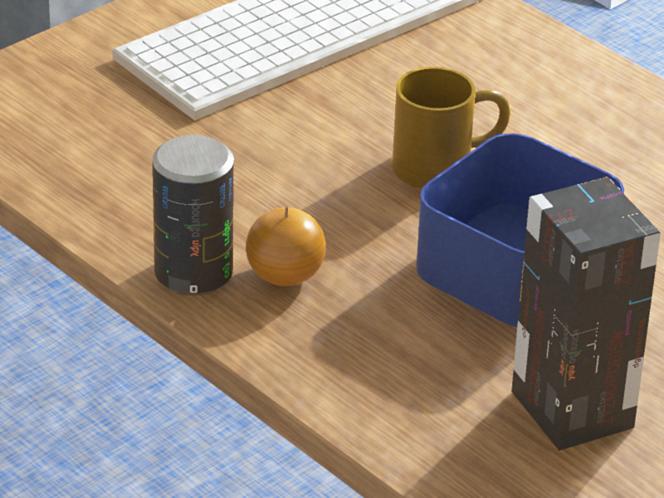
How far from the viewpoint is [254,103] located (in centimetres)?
229.2

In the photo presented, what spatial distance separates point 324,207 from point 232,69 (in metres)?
0.211

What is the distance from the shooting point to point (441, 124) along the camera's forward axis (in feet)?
7.051

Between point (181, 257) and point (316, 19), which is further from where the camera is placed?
point (316, 19)

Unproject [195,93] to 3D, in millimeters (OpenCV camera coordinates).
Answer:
(-125, -143, 2272)

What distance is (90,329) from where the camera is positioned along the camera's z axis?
343.5cm

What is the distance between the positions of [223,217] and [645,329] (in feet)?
1.204

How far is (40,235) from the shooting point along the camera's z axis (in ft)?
6.986

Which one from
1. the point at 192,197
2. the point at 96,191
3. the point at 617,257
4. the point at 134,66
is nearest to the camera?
the point at 617,257

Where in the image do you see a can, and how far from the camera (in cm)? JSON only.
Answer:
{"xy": [192, 214], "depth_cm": 200.4}

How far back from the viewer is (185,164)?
1.998m

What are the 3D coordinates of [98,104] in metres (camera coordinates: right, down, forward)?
(-0.216, -0.134, 2.283)

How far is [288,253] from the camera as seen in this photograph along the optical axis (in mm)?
2033

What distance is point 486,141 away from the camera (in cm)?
211.7

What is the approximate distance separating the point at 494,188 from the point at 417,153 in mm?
75

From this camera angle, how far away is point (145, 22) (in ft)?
7.869

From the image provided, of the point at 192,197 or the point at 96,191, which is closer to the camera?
the point at 192,197

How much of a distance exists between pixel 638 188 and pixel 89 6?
71.65 inches
